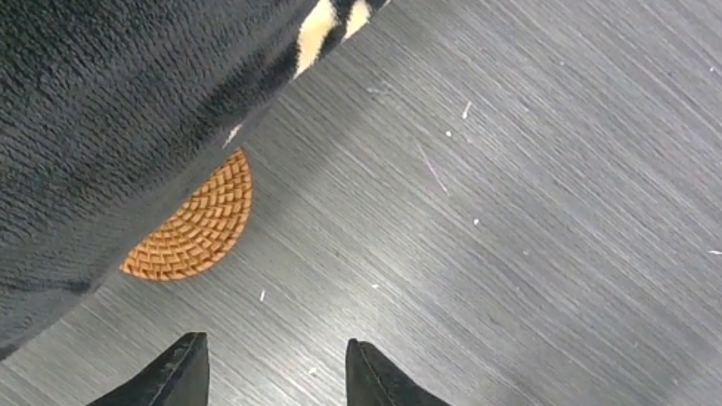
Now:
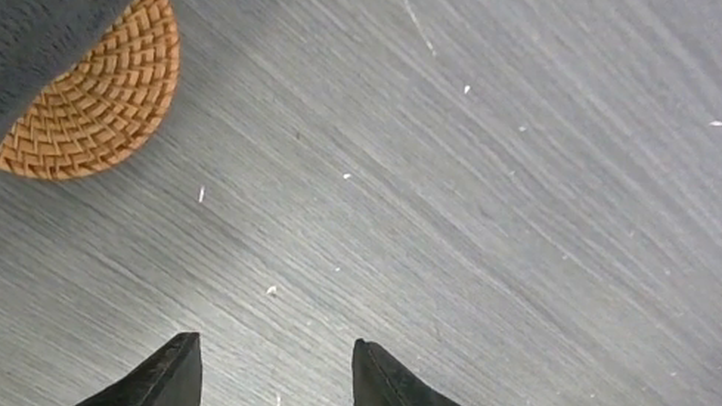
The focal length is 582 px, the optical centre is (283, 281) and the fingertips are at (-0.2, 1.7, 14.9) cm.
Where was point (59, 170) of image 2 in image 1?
[163, 274]
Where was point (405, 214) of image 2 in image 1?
[423, 318]
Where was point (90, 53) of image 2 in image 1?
[190, 196]
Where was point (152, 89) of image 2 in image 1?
[231, 220]
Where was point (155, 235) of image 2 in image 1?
[227, 323]
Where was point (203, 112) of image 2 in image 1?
[266, 236]
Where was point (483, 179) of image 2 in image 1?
[492, 292]
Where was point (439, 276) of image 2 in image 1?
[453, 370]
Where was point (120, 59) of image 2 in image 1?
[210, 199]
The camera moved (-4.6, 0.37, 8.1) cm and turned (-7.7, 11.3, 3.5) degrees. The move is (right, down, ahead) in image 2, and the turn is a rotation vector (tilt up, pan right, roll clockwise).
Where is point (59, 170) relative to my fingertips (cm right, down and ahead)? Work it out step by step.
Match in image 1: (163, 274)
Lens distortion: small
Corrected for the turn = (163, 274) rotated by (7.7, -11.3, -3.5) degrees = (32, 204)
Shift in y = 204 - 170 = 34 px
Pixels from centre = 204 - 281 = -77 px
Depth = (focal length * move down - pixels from centre * move ahead) / shift = (582 * 0.37 - (-77) * 8.1) / 34 = (215.34 - (-623.7)) / 34 = 839.04 / 34 = 24.7 cm
Right of the camera = (x - centre x) * depth / focal length = (59 - 283) * 24.7 / 582 = -9.5 cm
Down from the camera = (y - centre y) * depth / focal length = (170 - 281) * 24.7 / 582 = -4.7 cm
Offset = (right, down, depth) - fingertips = (-9.5, -4.7, 24.7) - (-0.2, 1.7, 14.9) = (-9.3, -6.4, 9.8) cm
If I closed now, would that point be between the fingertips? no
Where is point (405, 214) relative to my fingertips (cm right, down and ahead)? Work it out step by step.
Match in image 1: (423, 318)
Lens distortion: small
Corrected for the turn = (423, 318) rotated by (7.7, -11.3, -3.5) degrees = (305, 235)
Shift in x = 305 - 405 = -100 px
Pixels from centre = 305 - 283 = 22 px
Depth = (focal length * move right - pixels from centre * move ahead) / shift = (582 * (-4.6) - 22 * 8.1) / (-100) = (-2677.2 - 178.2) / (-100) = -2855.4 / (-100) = 28.6 cm
Right of the camera = (x - centre x) * depth / focal length = (405 - 283) * 28.6 / 582 = 6.0 cm
Down from the camera = (y - centre y) * depth / focal length = (214 - 281) * 28.6 / 582 = -3.3 cm
Offset = (right, down, depth) - fingertips = (6.0, -3.3, 28.6) - (-0.2, 1.7, 14.9) = (6.2, -5.0, 13.7) cm
If I closed now, would that point be between the fingertips? no
